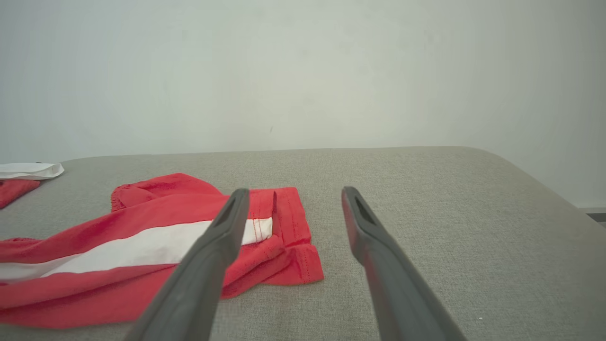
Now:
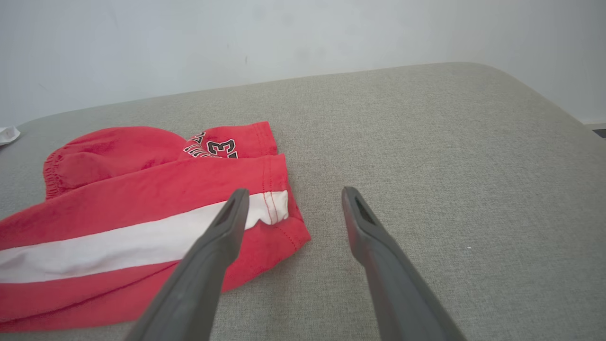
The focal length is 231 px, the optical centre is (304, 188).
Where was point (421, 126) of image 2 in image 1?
[430, 201]
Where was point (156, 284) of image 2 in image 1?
hidden
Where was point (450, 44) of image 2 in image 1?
[451, 130]
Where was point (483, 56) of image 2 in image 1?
[482, 142]
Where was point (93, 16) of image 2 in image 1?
[150, 82]
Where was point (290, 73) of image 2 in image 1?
[310, 143]
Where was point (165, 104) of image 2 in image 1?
[202, 161]
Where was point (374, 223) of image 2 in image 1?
on the gripper
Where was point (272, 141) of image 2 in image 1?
[299, 204]
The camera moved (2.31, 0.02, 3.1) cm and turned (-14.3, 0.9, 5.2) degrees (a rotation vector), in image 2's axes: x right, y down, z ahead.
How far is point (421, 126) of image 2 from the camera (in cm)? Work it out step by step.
Same point in image 1: (430, 201)
Lens distortion: small
Without the rotation = (430, 201) rotated by (14.3, -0.9, -5.2) degrees = (426, 131)
Parallax in x = 426 - 421 = 5 px, too small to triangulate
Depth by eye ~ 27.1 cm
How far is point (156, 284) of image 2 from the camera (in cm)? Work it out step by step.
Same point in image 1: hidden, so can't triangulate
Depth by eye ~ 17.0 cm
